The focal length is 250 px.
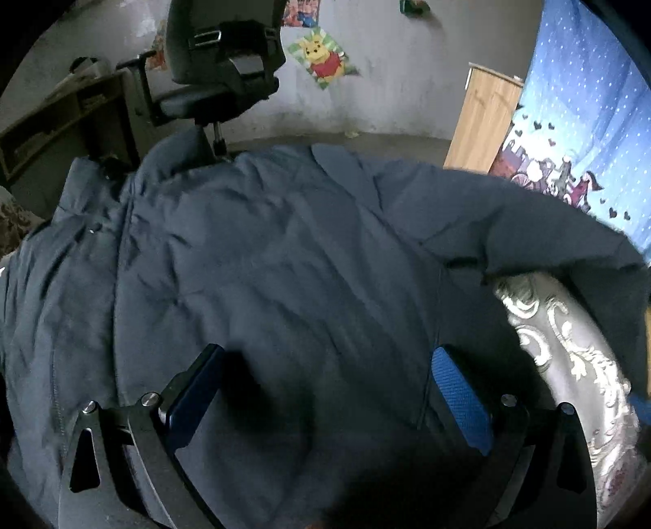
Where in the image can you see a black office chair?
(219, 69)

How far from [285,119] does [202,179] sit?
1.469 m

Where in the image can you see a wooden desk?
(53, 122)

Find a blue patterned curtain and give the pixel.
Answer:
(582, 122)

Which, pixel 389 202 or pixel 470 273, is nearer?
pixel 470 273

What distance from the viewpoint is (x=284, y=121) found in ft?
4.404

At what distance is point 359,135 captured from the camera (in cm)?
150.2

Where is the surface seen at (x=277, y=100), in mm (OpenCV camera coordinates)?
(-297, -1045, 1220)

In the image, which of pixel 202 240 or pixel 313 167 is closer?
pixel 202 240

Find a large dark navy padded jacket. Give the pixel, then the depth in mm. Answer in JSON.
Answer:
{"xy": [265, 260], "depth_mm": 128}

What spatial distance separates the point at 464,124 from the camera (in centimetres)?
88.5

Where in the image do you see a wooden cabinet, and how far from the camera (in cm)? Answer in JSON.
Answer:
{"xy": [480, 117], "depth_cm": 78.3}

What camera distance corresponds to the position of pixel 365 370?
10.2cm

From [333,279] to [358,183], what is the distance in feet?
0.254

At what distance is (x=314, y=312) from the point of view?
0.116m

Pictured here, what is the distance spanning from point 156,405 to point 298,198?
0.139 m

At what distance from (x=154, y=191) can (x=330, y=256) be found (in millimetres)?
171

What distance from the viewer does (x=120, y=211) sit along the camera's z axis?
162 millimetres

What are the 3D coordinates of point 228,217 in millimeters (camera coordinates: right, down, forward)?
(-62, -35, 147)

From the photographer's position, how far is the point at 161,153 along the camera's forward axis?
0.204 metres

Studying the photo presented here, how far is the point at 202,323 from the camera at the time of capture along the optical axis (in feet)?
0.352
